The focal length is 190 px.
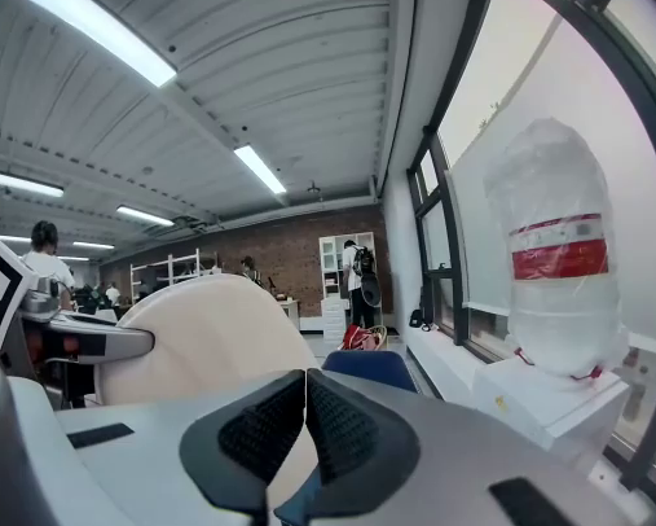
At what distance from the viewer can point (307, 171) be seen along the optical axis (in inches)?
125.02

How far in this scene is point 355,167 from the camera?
322.0 cm

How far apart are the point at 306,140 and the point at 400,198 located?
1.59 meters

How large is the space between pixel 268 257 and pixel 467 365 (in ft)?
12.83

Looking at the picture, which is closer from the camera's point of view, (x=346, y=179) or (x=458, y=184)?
(x=458, y=184)

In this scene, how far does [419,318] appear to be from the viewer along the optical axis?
2.52m

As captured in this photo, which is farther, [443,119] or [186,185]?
[186,185]

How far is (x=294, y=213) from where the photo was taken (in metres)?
3.90

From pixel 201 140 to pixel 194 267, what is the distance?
10.541 feet

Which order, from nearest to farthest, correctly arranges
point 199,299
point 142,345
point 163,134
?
point 142,345 < point 199,299 < point 163,134

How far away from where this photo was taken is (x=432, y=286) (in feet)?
8.50

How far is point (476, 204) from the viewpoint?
1.42 meters

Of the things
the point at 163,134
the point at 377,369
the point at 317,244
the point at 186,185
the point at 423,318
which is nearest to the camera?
the point at 377,369

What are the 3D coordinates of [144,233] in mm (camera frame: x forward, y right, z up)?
(3952, -4875, 861)

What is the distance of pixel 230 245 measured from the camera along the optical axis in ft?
14.25

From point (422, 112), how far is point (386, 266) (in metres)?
2.69

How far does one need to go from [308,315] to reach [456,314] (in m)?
2.88

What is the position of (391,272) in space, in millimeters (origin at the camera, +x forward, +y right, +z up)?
(3815, 1250, -185)

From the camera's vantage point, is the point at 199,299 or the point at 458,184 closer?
the point at 199,299

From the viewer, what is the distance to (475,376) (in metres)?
1.07

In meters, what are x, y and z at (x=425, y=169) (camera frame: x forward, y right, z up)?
(2.491, 1.355, 1.298)

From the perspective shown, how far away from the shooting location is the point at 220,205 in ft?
12.79

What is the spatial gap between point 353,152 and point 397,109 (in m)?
1.09
